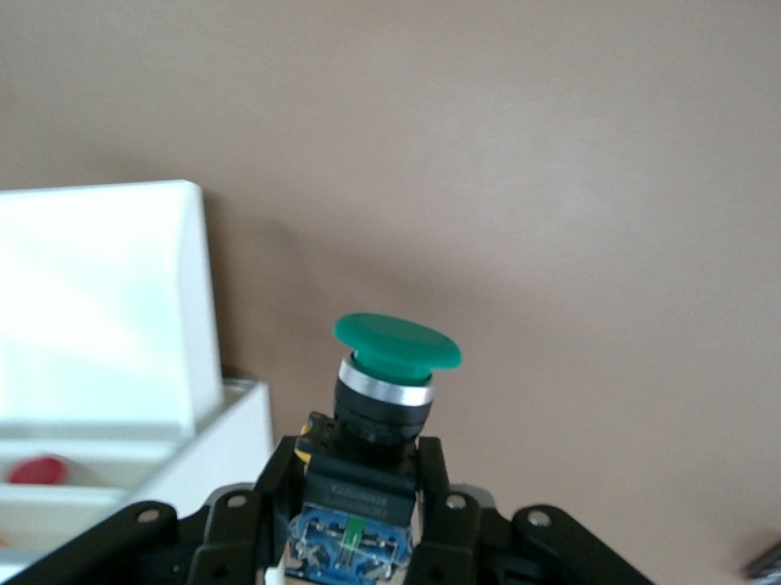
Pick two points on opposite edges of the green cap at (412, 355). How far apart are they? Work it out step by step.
Real span: about 3.6 cm
Edges: (335, 334), (456, 367)
Apparent span = sqrt((456 - 335)^2 + (367 - 334)^2) = 125 px
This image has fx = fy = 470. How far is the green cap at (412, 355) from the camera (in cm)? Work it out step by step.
Distance from the camera = focal length * real span / apparent span = 470 * 3.6 / 125 = 13.5 cm
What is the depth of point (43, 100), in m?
0.49
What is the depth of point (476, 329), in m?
0.48
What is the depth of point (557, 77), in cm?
42.6
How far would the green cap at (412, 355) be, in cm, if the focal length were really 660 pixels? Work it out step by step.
Distance from the camera = focal length * real span / apparent span = 660 * 3.6 / 125 = 19.0 cm
